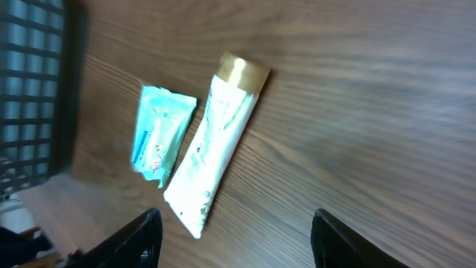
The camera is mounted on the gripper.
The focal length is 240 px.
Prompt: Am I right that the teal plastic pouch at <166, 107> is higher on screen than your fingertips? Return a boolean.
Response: True

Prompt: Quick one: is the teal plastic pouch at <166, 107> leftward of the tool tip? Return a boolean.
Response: True

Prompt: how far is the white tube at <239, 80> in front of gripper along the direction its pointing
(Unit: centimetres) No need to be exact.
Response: 15 cm

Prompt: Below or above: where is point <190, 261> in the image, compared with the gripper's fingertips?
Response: Below

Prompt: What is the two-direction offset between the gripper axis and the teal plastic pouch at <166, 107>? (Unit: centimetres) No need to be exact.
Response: Left: 9 cm, down: 2 cm

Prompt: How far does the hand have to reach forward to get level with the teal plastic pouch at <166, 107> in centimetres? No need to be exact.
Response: 21 cm

